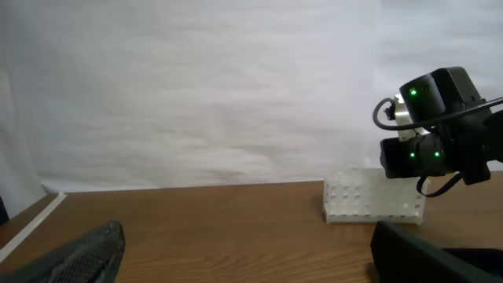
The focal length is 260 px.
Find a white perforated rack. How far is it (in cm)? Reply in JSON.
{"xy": [365, 197], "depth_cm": 48.9}
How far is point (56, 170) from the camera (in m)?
0.708
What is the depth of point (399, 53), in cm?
58.6
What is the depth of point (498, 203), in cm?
53.2
